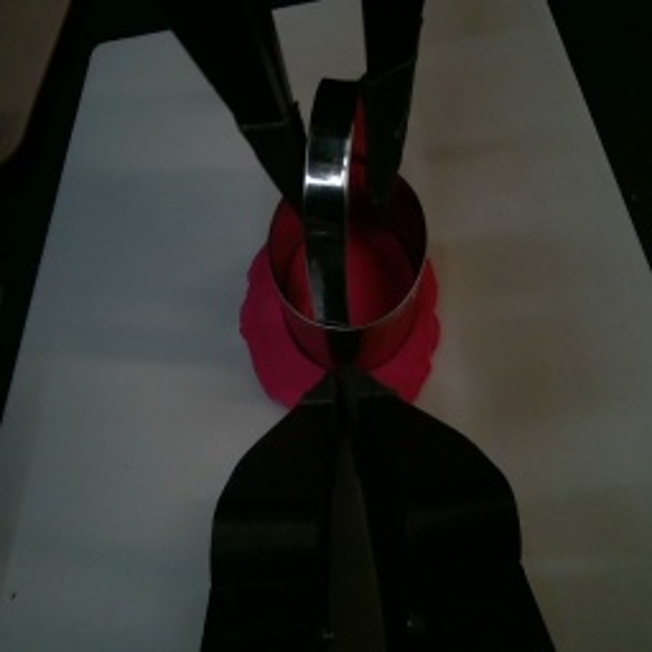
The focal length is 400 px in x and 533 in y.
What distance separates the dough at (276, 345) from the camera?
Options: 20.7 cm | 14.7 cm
14.7 cm
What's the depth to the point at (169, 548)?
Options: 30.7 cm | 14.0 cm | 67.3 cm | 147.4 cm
14.0 cm
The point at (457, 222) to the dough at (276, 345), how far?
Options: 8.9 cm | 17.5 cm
8.9 cm
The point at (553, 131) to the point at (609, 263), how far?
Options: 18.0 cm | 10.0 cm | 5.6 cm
5.6 cm
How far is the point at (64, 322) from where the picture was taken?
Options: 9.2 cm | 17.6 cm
17.6 cm
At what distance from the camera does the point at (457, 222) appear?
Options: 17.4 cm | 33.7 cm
17.4 cm
